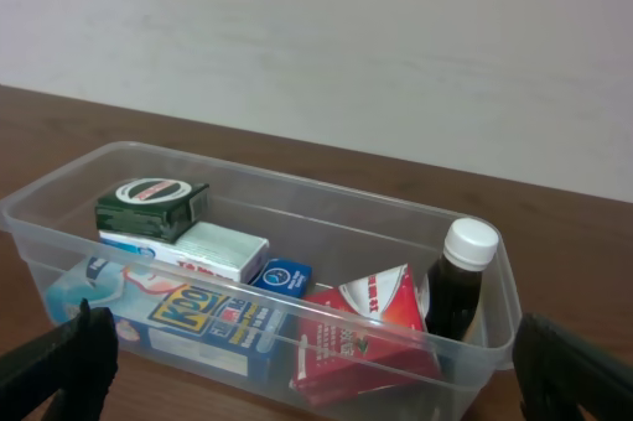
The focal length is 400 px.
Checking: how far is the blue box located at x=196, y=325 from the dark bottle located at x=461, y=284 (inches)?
6.5 in

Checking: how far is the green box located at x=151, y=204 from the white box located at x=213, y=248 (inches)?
2.2 in

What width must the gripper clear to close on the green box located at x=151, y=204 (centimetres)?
7.4 cm

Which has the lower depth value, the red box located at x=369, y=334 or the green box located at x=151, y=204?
The red box

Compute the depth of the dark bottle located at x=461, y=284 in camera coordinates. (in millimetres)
253 mm

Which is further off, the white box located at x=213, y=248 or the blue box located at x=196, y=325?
The white box

